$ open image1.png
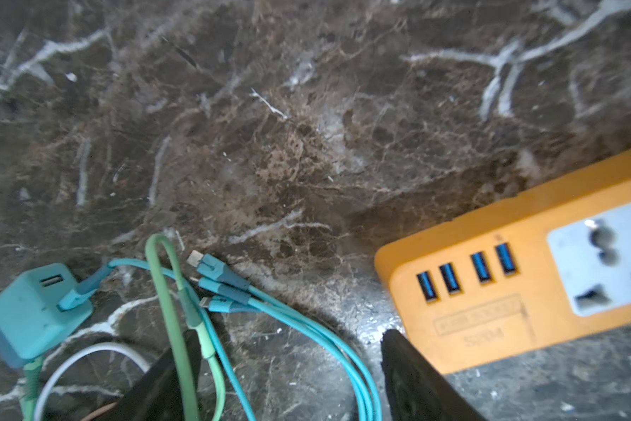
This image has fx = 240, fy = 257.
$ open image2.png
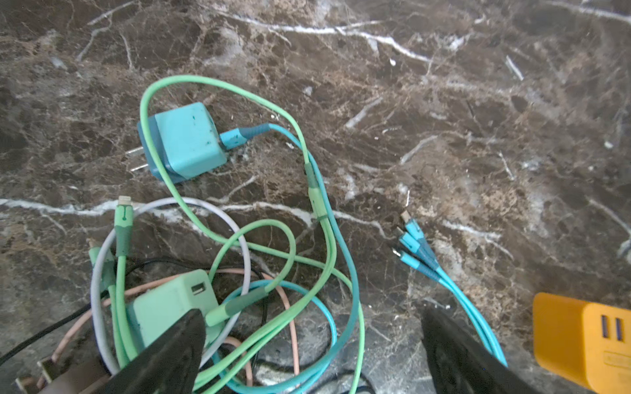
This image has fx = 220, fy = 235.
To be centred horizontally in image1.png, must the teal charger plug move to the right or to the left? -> Right.
